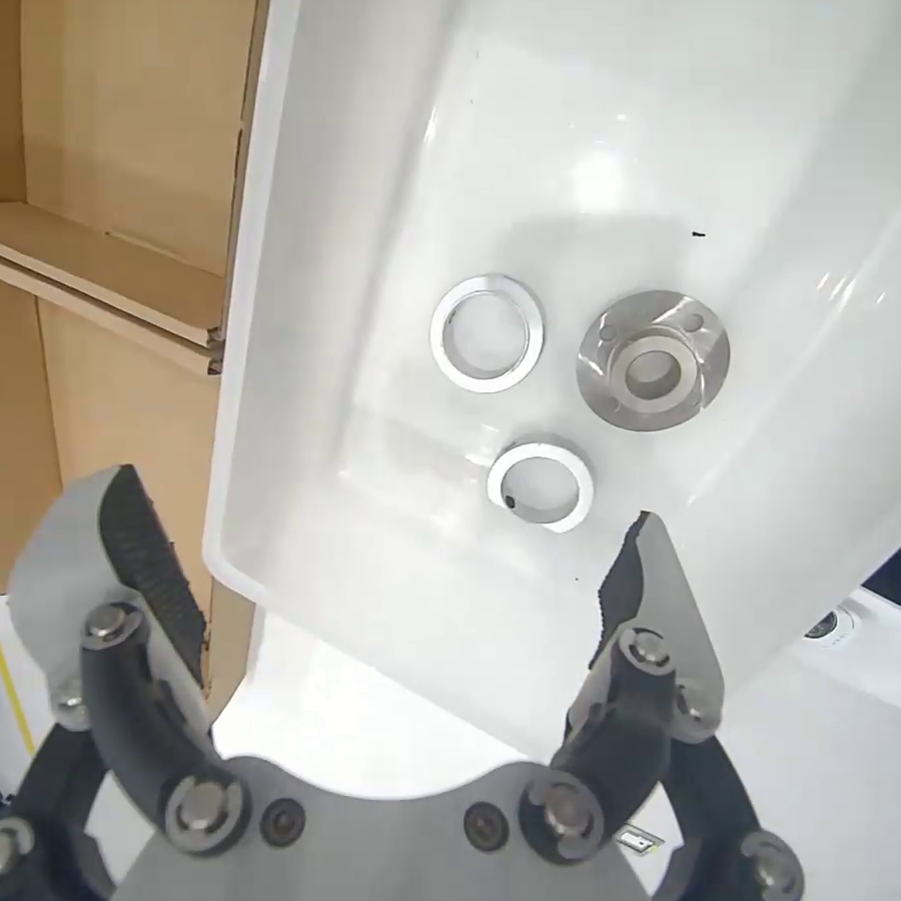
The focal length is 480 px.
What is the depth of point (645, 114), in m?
0.162
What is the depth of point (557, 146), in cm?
17.6
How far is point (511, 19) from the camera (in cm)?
16.4
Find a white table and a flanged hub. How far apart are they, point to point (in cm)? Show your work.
White table: at (659, 106), depth ≈ 16.0 cm
Flanged hub: at (704, 353), depth ≈ 17.7 cm
Difference across the image ≈ 8.7 cm
Depth difference = 17.7 - 16.0 = 1.7 cm
Straight-line distance = √(difference across the image² + depth difference²) = √(8.7² + 1.7²) = 8.9 cm
